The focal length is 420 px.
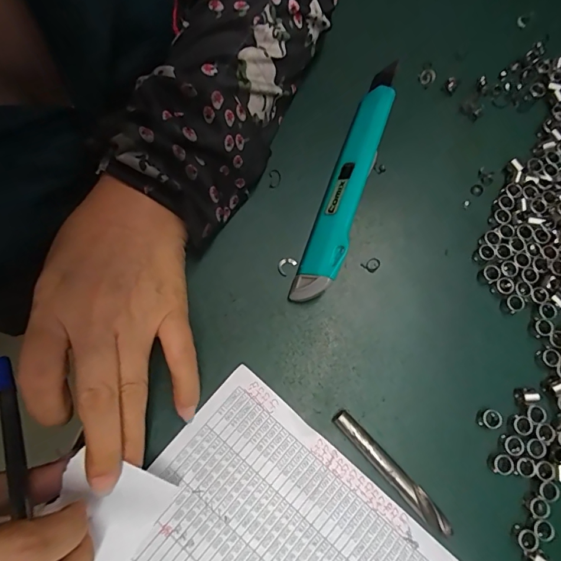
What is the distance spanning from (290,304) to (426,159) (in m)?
0.138

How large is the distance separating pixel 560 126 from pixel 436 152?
0.269 ft

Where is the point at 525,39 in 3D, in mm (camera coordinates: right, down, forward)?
(179, -176, 310)

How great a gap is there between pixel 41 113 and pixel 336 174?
0.162 m

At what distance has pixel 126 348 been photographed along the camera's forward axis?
20.1 centimetres

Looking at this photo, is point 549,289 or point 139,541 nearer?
point 139,541

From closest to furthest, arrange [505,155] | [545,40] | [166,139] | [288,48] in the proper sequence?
[166,139], [288,48], [505,155], [545,40]

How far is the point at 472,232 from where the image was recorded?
0.267 metres

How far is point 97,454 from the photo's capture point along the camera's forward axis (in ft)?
0.626

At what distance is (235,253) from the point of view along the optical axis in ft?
0.850

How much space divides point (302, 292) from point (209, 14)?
0.160m

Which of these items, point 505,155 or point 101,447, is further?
point 505,155

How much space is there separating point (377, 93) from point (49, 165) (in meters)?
0.203

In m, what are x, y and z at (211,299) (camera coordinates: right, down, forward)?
(-0.040, 0.011, 0.250)

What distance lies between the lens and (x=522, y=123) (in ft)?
0.955

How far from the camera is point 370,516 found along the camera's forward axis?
0.222m

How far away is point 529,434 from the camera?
0.231m

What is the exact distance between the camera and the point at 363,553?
21.7 cm

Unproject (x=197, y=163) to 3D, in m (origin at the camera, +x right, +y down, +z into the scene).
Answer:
(-0.043, -0.061, 0.222)

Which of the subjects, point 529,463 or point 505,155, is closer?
point 529,463

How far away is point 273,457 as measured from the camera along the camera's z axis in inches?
8.97

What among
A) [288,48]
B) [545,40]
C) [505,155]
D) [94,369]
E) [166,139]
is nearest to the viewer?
[94,369]

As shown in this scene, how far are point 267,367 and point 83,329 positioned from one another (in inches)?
3.91
